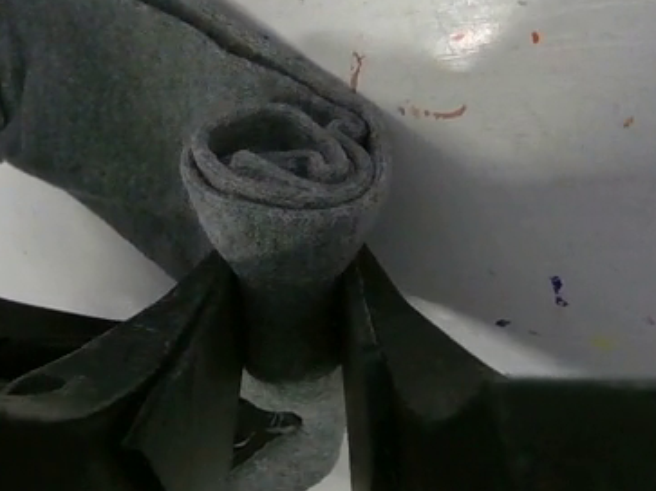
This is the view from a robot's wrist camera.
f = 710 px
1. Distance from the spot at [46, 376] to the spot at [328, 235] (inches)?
2
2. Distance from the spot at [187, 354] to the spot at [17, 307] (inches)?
4
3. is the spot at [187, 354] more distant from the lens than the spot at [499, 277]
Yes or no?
No.
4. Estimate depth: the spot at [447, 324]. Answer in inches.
6
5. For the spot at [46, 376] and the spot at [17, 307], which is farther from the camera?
spot at [17, 307]
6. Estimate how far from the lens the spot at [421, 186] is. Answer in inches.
5
